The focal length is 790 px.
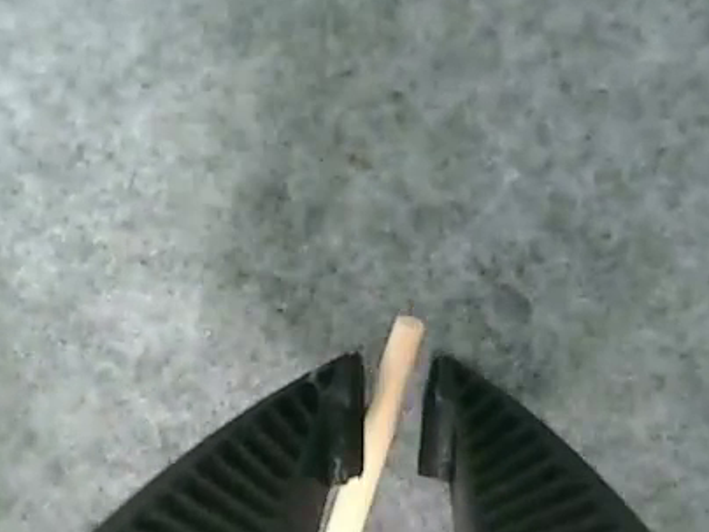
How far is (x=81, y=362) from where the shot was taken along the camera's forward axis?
13.5 cm

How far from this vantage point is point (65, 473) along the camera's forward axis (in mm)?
141

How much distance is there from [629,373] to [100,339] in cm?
8.4

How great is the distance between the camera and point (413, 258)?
118mm

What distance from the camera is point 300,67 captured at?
4.54 inches

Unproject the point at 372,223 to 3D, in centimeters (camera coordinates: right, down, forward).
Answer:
(0.3, -0.6, 11.8)

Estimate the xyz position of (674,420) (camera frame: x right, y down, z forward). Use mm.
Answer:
(48, 23, 115)

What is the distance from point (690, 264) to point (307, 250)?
0.184ft

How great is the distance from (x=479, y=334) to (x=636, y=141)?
36 millimetres

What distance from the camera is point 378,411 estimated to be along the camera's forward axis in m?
0.125

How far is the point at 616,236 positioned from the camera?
111 mm

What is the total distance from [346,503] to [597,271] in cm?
5.5

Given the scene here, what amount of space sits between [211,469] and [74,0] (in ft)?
0.235

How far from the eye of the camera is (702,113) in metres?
0.104

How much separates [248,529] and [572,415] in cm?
5.3

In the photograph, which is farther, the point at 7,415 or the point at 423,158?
the point at 7,415

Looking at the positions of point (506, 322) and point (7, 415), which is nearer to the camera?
point (506, 322)

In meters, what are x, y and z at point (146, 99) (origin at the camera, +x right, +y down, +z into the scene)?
(-0.031, -0.025, 0.122)

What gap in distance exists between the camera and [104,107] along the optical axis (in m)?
0.123

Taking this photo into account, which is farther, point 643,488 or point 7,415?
point 7,415

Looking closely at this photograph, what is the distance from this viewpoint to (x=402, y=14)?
4.33 inches
